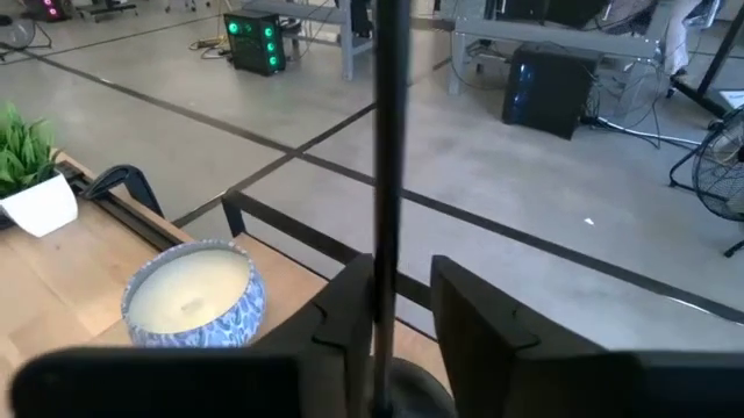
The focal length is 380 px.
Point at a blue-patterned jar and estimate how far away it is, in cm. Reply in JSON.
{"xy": [191, 295], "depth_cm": 17.5}
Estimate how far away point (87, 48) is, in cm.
424.0
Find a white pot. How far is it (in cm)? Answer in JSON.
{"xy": [44, 206], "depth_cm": 46.1}
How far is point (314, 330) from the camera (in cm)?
6.3
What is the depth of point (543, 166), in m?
2.110
